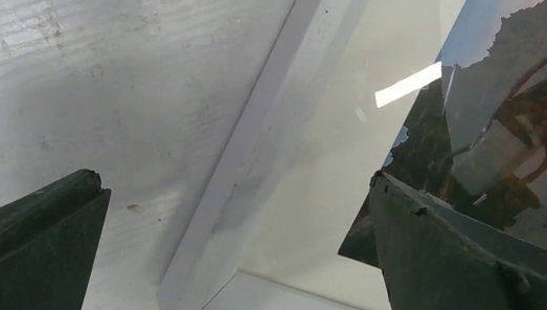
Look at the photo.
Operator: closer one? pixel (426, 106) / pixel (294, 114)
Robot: pixel (294, 114)
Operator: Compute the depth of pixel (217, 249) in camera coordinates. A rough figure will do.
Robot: 19 centimetres
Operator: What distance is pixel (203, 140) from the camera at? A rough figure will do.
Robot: 18 centimetres
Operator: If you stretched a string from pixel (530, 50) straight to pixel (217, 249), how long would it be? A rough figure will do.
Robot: 18 centimetres
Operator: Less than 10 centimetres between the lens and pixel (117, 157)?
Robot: no
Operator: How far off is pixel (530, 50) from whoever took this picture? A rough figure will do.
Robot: 22 centimetres
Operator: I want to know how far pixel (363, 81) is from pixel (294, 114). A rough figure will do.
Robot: 4 centimetres
